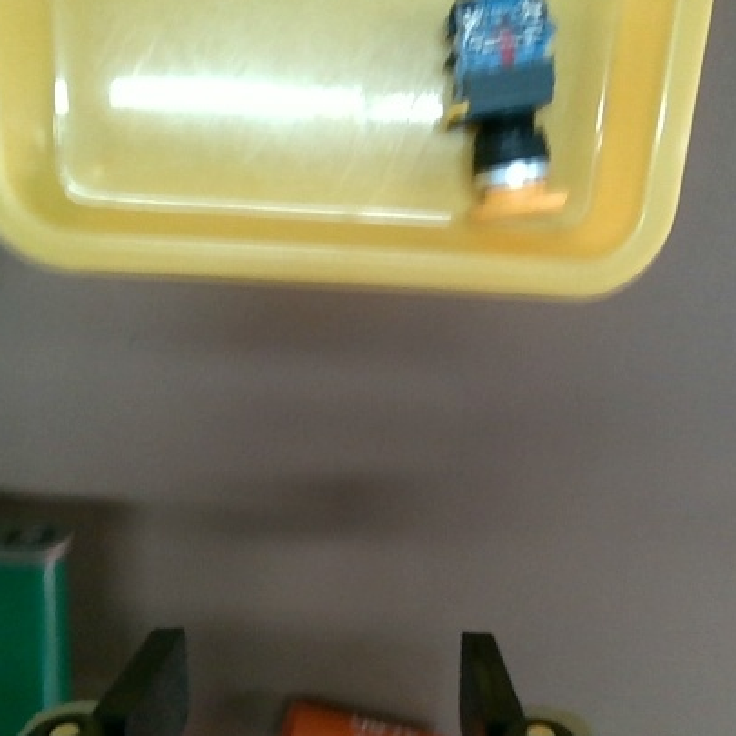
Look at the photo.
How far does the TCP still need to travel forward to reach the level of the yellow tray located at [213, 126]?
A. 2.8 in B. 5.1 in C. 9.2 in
B
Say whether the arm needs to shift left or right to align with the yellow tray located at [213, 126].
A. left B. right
A
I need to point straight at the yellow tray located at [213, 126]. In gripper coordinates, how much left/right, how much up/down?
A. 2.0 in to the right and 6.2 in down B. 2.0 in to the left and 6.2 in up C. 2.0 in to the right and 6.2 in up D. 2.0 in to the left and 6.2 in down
B
